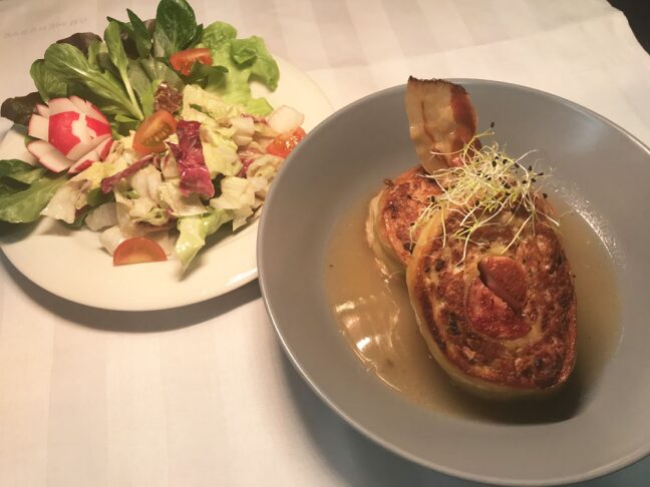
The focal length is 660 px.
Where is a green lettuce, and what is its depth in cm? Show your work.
Location: (240, 67)
Endpoints: (215, 22), (267, 113)
Apparent size = √((267 − 215)² + (113 − 22)²) = 105 px
True size ≈ 7.7 cm
Depth = focal length × true size / apparent size = 660 × 7.7 / 105 = 48.4 cm
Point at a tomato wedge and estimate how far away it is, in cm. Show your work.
Location: (137, 252)
Endpoints: (113, 254), (164, 251)
Apparent size = √((164 − 113)² + (254 − 251)²) = 51 px
True size ≈ 3.1 cm
Depth = focal length × true size / apparent size = 660 × 3.1 / 51 = 40.1 cm
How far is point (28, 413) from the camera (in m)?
0.36
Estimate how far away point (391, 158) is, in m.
0.41
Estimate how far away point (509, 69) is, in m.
0.51
